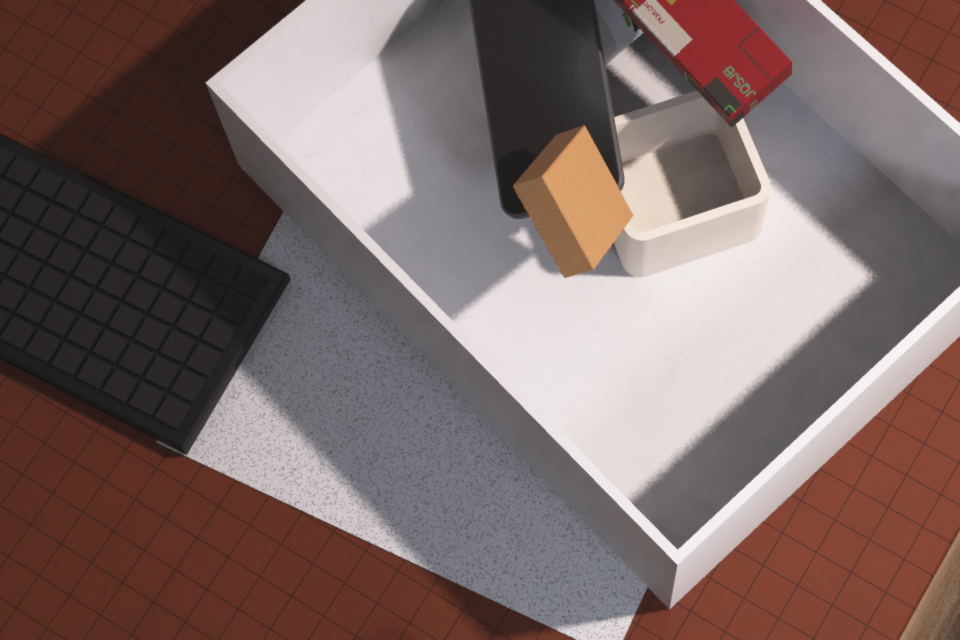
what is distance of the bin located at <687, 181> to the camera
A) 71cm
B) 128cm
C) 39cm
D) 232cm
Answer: B
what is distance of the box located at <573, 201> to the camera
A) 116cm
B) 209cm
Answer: A
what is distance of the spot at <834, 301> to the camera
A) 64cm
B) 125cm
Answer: B
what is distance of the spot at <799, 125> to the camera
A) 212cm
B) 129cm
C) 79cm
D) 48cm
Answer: B
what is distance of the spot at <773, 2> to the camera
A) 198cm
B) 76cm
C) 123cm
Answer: C
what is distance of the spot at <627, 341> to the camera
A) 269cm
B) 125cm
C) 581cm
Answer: B
